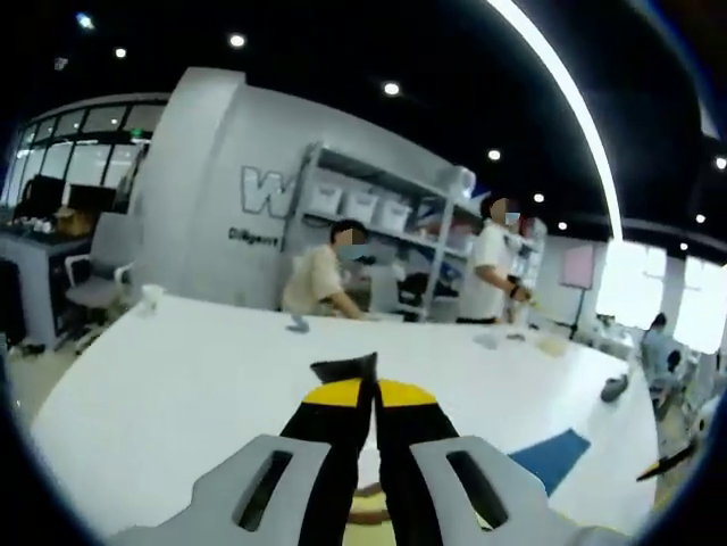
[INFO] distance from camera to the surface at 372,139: 2.64 meters
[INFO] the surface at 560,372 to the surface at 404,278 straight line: 2.03 meters
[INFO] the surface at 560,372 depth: 0.70 meters
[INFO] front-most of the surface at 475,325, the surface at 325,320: the surface at 325,320
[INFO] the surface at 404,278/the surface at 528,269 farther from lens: the surface at 528,269
